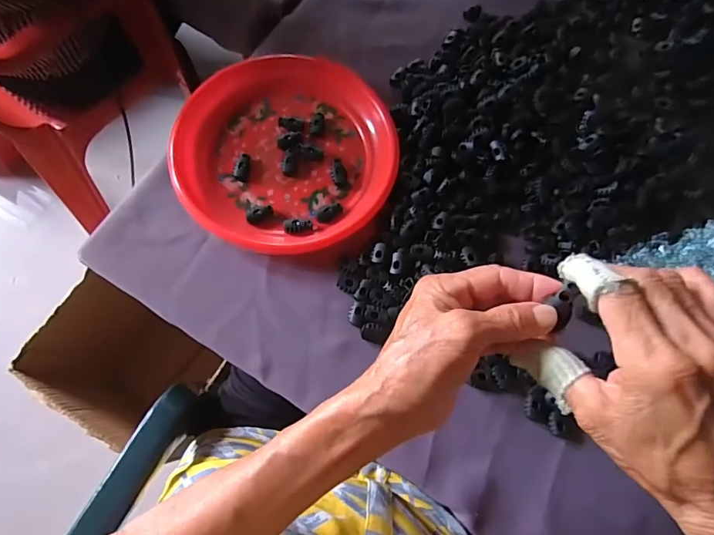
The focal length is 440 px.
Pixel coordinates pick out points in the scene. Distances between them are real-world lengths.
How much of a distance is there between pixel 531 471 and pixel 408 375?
23.5 cm

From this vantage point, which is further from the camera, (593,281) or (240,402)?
(240,402)

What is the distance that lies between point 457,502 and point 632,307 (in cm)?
24.9

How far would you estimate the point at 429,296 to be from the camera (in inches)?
10.27

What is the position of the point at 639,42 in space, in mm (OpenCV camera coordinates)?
(340, -274, 559)

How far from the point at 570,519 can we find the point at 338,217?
341mm

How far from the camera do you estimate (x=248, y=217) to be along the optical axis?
1.454 feet

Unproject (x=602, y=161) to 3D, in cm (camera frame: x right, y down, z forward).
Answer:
(24.1, -10.5, 45.4)

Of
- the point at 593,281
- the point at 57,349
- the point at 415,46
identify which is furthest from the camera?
the point at 57,349

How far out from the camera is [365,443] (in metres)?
0.258

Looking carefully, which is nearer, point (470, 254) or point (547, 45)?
point (470, 254)

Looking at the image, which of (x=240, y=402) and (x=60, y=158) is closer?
(x=240, y=402)

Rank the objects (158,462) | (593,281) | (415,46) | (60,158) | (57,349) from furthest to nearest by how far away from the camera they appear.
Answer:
1. (60,158)
2. (57,349)
3. (415,46)
4. (158,462)
5. (593,281)

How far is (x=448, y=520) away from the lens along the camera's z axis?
42.6 centimetres

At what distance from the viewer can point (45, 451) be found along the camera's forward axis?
6.117ft

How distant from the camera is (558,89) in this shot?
0.483 meters

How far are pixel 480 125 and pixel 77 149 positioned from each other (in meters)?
0.683

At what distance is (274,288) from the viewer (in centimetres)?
43.3

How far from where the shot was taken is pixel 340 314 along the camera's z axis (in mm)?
427

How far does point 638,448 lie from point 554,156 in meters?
0.327

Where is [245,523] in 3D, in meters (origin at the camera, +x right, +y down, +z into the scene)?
(-0.067, 0.151, 0.261)

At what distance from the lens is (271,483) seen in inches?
10.15

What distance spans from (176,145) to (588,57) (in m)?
0.491
